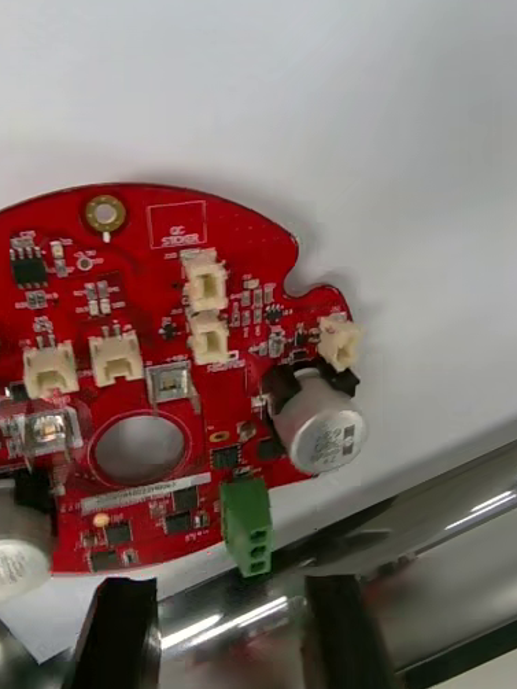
depth of the surface at (390, 467)
[mm] A rough figure will do.
Approx. 135 mm
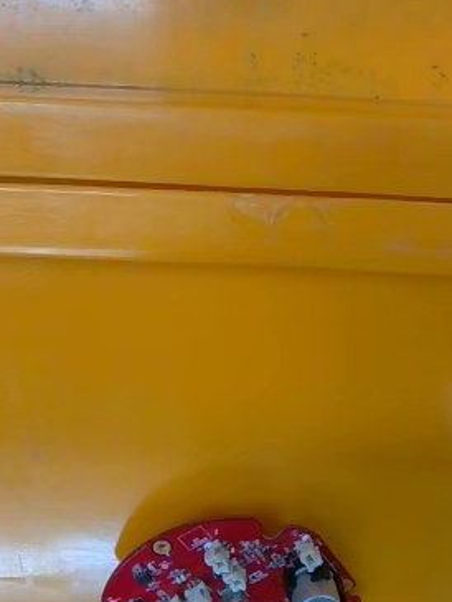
depth of the surface at (197, 244)
[mm] A rough figure will do.
Approx. 136 mm
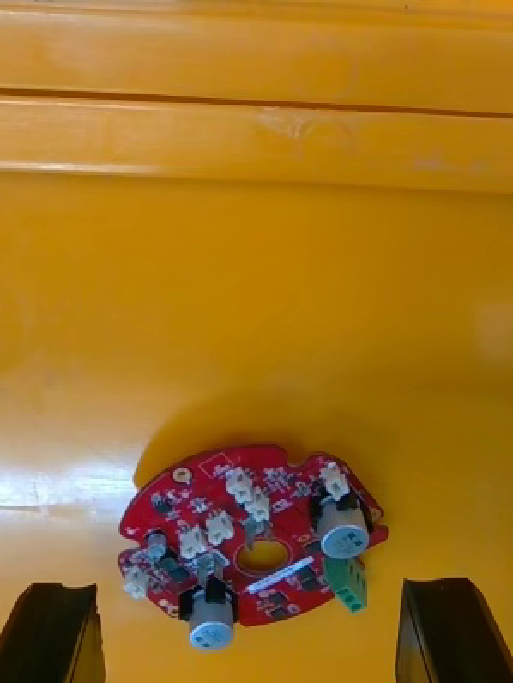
depth of the surface at (90, 316)
[mm] A rough figure will do.
Approx. 217 mm
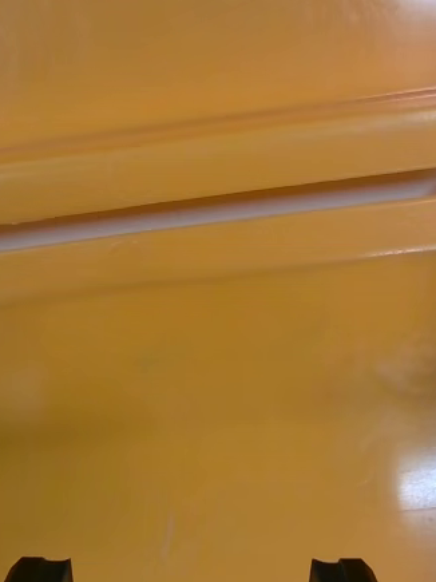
depth of the surface at (194, 181)
[mm] A rough figure will do.
Approx. 136 mm
